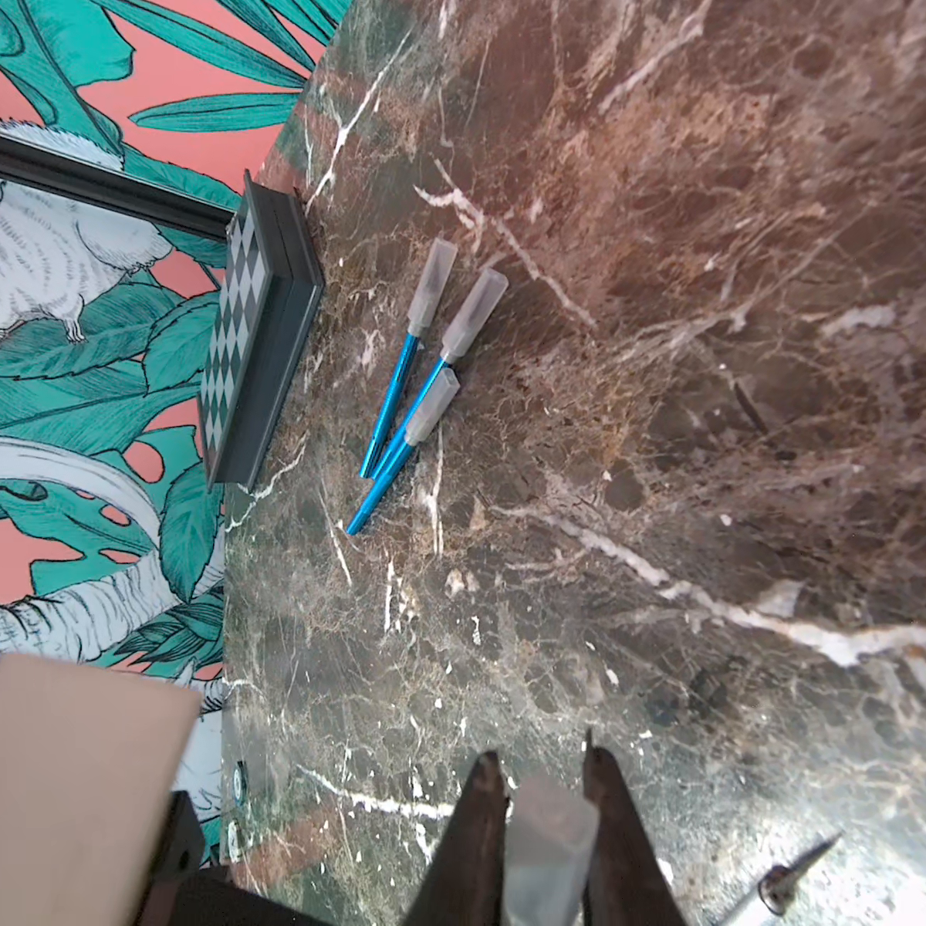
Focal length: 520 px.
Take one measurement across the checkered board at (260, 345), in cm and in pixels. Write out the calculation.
Real size ≈ 25.2 cm
Edge pixels: (237, 482), (286, 194)
Apparent size = √((286 - 237)² + (482 - 194)²) = 292 px
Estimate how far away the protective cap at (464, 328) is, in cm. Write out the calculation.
Real size ≈ 4.7 cm
Edge pixels: (445, 360), (498, 273)
Apparent size = √((498 - 445)² + (360 - 273)²) = 102 px
Distance from the camera = focal length × real size / apparent size = 520 × 4.7 / 102 = 24.0 cm
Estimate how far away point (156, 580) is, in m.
0.613
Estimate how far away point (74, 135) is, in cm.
53.2
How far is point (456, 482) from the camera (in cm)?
25.5
